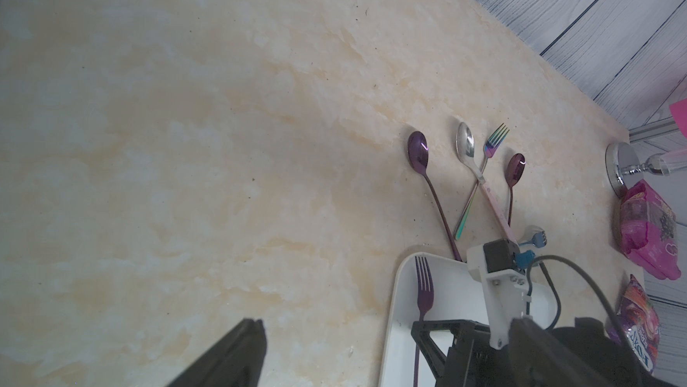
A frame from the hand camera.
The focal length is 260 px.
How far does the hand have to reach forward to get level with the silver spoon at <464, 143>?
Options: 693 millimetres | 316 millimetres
316 millimetres
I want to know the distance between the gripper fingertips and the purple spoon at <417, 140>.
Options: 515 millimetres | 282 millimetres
282 millimetres
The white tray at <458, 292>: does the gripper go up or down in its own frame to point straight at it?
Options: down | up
down
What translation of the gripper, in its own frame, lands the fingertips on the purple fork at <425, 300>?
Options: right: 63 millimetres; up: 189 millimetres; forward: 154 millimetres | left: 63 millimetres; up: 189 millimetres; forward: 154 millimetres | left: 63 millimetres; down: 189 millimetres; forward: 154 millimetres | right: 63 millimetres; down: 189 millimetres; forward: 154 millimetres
right: 63 millimetres; down: 189 millimetres; forward: 154 millimetres
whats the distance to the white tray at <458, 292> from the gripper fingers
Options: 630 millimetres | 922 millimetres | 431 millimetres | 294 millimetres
294 millimetres
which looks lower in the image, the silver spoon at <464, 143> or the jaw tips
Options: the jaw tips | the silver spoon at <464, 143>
the jaw tips
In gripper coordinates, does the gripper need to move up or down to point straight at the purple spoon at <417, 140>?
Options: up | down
down
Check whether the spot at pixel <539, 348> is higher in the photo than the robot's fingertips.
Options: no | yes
no
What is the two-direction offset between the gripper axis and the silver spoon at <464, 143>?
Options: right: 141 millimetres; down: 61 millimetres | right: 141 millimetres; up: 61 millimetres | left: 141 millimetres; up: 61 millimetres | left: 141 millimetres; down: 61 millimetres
right: 141 millimetres; down: 61 millimetres
